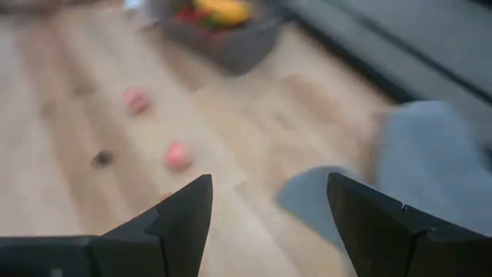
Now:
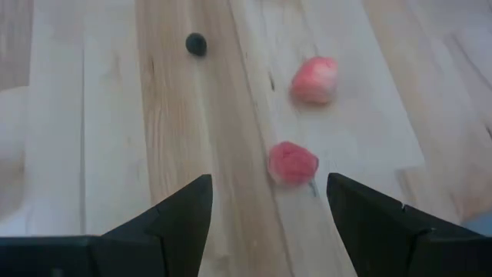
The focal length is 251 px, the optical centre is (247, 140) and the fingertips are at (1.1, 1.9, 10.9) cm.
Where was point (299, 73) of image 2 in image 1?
[168, 154]
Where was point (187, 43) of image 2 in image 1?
[94, 160]
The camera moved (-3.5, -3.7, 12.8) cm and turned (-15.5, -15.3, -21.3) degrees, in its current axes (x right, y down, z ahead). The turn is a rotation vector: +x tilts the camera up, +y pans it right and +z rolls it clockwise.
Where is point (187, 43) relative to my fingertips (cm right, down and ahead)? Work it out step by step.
Same point in image 1: (94, 160)
Lens distortion: small
Without the rotation = (94, 160) rotated by (15.5, 15.3, 21.3) degrees = (184, 53)
Disparity in y = 53 - 43 = 10 px
Pixels from centre = 53 - 140 = -87 px
Depth = (focal length · move down - pixels from centre · move ahead) / disparity = (251 · (-3.7) - (-87) · 12.8) / 10 = (-928.7 - (-1113.6)) / 10 = 184.9 / 10 = 18.5 cm
Right of the camera = (x - centre x) · depth / focal length = (187 - 247) · 18.5 / 251 = -4.4 cm
Down from the camera = (y - centre y) · depth / focal length = (43 - 140) · 18.5 / 251 = -7.1 cm
Offset = (right, down, depth) - fingertips = (-4.4, -7.1, 18.5) - (1.1, 1.9, 10.9) = (-5.5, -9.0, 7.6) cm
Would the fingertips close on that exact spot? no
